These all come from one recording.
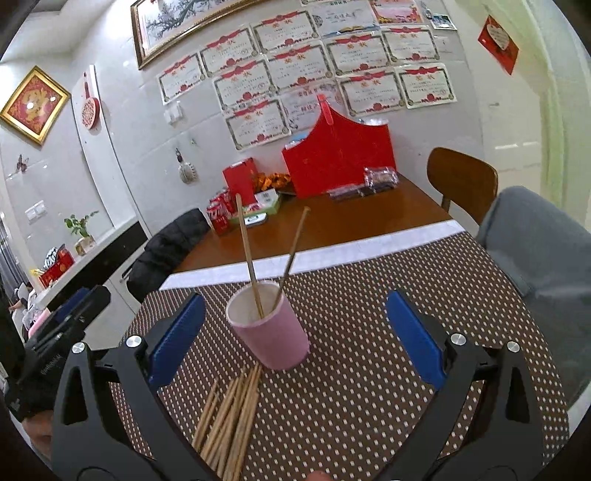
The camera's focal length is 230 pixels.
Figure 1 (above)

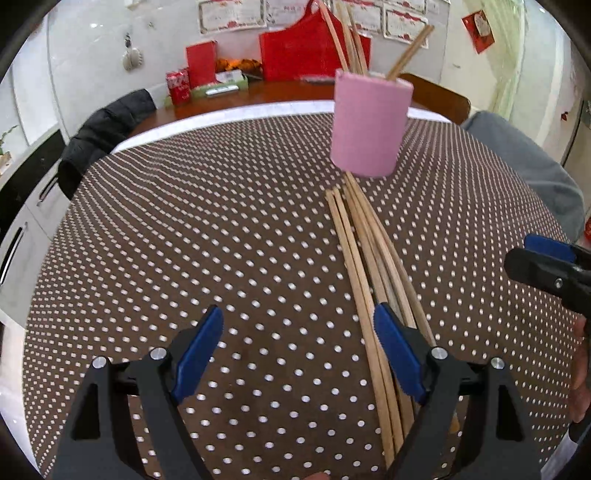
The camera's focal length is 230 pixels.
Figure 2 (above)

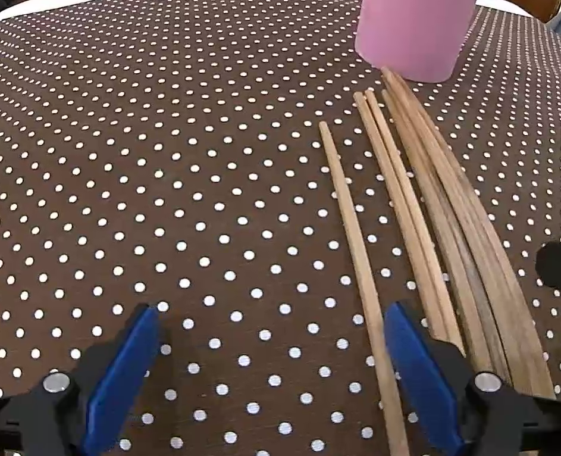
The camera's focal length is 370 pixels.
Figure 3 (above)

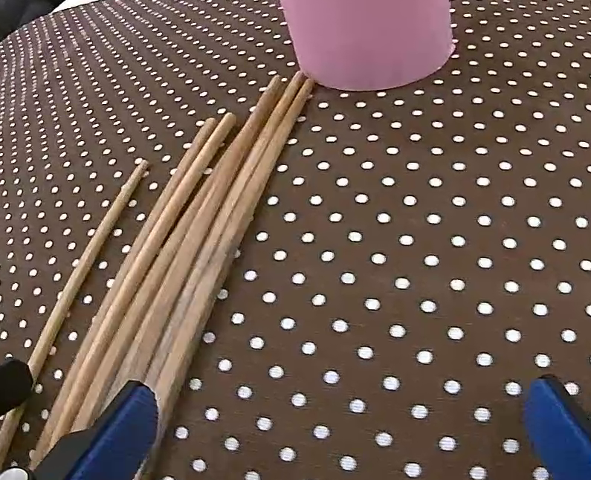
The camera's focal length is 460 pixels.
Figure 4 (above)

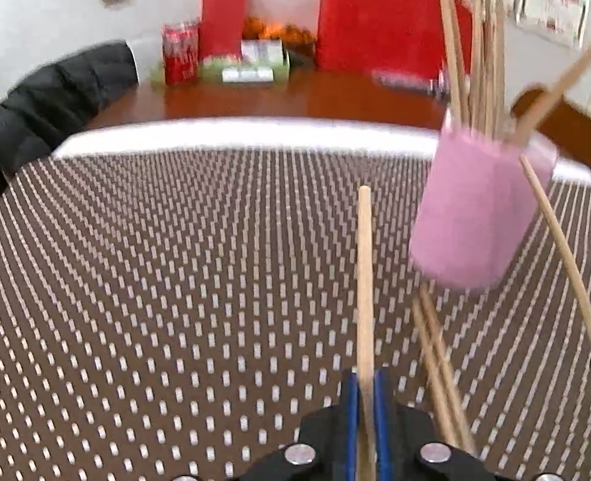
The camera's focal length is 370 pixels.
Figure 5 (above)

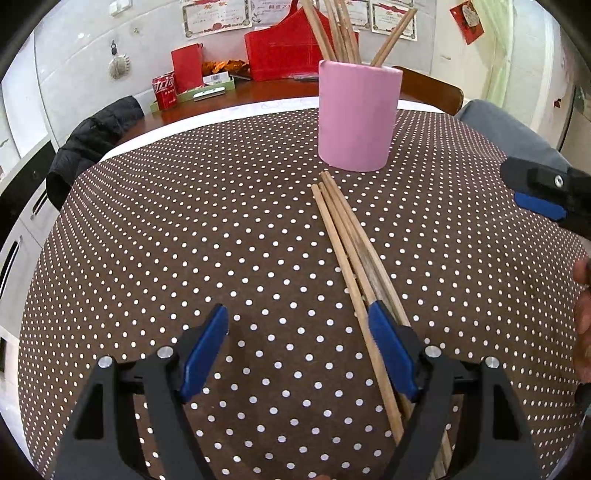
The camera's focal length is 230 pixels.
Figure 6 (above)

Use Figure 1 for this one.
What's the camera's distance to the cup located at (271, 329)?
24.8 cm from the camera.
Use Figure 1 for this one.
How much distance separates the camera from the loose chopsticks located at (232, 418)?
Looks like 21.6 cm.
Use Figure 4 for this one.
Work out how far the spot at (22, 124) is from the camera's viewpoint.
Somewhere near 28.6 cm.
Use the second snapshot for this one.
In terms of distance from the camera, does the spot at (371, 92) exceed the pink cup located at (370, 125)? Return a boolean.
false
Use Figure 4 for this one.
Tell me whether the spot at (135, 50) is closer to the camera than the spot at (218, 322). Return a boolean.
false
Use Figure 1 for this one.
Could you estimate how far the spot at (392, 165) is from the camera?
79.2 cm from the camera.
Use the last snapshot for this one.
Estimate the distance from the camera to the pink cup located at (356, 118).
The camera is 17.6 cm from the pink cup located at (356, 118).
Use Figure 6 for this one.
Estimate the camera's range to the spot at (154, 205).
That's 19.7 cm.
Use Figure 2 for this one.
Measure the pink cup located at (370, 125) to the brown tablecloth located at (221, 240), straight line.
Roughly 17.4 cm in a straight line.
